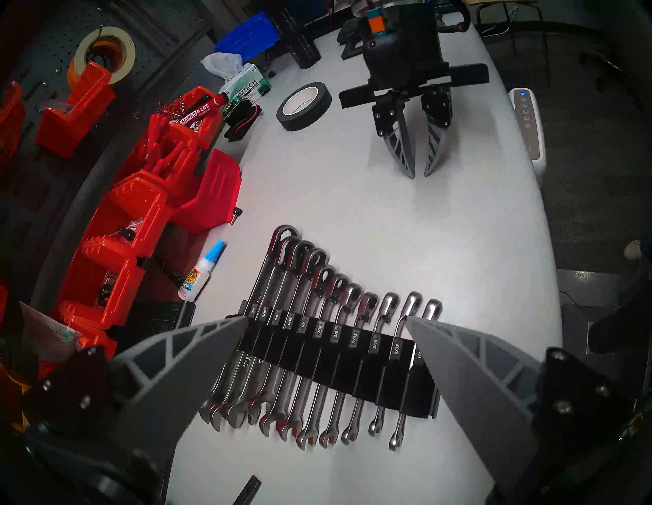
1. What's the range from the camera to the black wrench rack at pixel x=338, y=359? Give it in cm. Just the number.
20.8
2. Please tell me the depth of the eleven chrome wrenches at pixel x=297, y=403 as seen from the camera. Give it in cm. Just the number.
22.3
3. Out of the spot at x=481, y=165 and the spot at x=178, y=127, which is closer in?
spot at x=481, y=165
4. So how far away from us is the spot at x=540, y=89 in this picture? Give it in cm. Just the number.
119.1
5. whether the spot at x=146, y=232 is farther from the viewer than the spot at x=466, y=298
yes
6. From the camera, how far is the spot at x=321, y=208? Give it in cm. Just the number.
33.2
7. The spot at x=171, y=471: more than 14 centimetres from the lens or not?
yes
